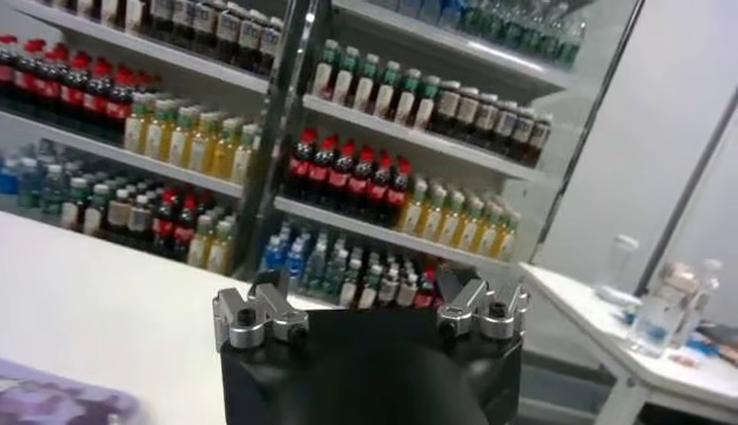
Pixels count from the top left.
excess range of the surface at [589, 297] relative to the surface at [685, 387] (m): 0.4
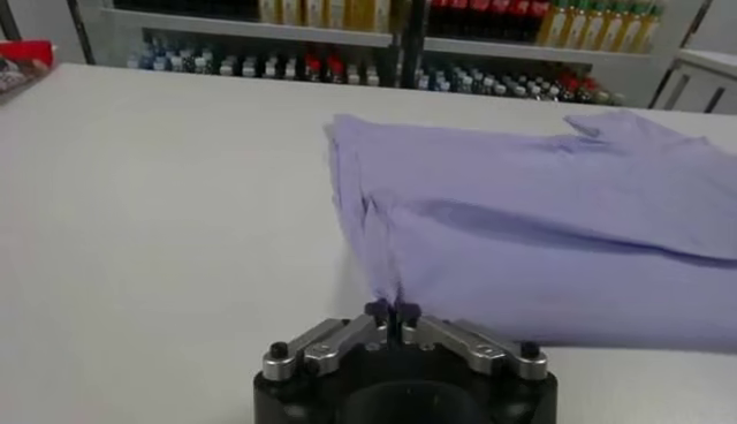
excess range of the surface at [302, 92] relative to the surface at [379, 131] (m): 0.1
